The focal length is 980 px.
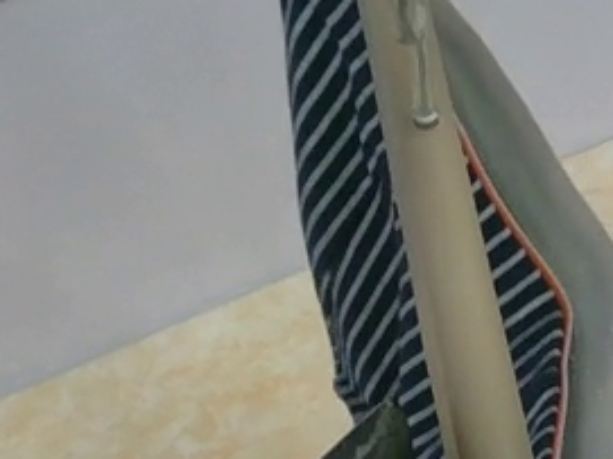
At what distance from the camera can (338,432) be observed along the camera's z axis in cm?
66.5

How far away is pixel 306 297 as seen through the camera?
0.750m

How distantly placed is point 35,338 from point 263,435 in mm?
170

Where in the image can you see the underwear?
(340, 168)

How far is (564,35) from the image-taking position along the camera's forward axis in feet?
2.364

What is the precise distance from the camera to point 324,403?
26.88 inches

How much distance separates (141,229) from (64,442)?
0.152 metres

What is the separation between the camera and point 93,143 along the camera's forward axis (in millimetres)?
637

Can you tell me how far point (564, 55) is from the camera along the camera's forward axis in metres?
0.735

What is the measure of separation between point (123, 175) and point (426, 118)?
540mm

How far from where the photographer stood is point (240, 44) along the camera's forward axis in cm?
62.8

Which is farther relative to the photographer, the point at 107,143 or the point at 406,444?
the point at 107,143

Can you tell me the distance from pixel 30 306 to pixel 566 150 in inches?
16.79

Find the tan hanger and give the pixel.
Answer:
(478, 417)

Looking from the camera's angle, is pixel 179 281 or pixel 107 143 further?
pixel 179 281

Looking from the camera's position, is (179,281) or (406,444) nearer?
(406,444)

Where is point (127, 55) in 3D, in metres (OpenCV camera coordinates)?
(-0.097, -0.099, 0.607)

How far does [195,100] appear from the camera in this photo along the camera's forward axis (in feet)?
2.108

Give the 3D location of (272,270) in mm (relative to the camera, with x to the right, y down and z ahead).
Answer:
(-22, 31, 762)
